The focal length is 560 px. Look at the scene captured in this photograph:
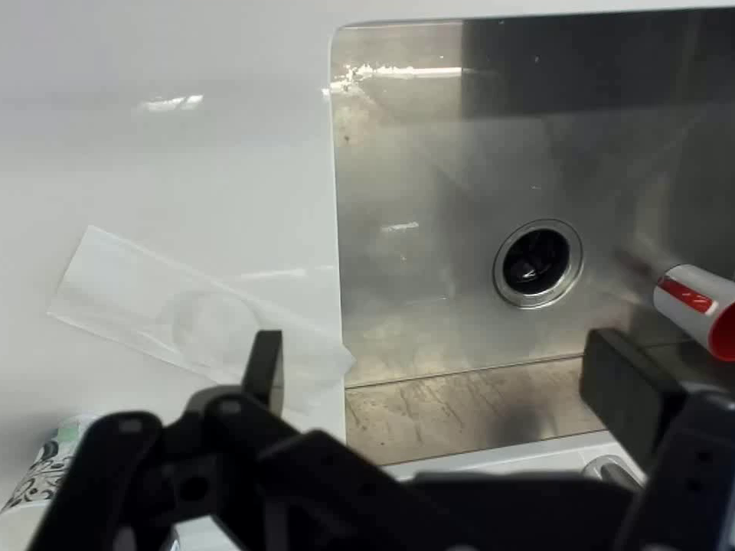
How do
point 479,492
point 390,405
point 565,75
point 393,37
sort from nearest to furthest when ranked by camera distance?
point 479,492 < point 393,37 < point 565,75 < point 390,405

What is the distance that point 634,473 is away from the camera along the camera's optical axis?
61.5cm

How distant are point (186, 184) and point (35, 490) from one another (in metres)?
0.227

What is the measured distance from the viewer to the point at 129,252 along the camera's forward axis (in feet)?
1.324

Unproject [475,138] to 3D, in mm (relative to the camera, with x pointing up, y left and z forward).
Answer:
(148, -116, 616)

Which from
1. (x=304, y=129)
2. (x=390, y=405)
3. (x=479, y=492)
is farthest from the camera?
(x=390, y=405)

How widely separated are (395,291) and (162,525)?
0.568 m

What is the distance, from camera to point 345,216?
24.21 inches

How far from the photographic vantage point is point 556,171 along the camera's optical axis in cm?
65.7

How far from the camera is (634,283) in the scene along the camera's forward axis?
75.2cm

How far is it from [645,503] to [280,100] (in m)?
0.360

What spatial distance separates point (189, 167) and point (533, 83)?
1.275 feet

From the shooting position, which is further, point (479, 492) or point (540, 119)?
point (540, 119)

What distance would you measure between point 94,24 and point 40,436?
1.067 ft

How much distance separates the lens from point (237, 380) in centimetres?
46.6

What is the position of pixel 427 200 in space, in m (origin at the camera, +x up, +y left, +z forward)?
(0.083, -0.066, 0.634)

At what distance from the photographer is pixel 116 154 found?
379 mm

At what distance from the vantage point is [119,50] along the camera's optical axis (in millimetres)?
356

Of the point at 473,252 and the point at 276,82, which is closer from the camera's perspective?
the point at 276,82

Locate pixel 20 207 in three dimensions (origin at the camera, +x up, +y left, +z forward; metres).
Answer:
(0.048, 0.243, 0.378)

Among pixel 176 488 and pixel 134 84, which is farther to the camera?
pixel 134 84

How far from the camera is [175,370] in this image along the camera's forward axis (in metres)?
0.450

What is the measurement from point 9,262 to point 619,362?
1.331 feet
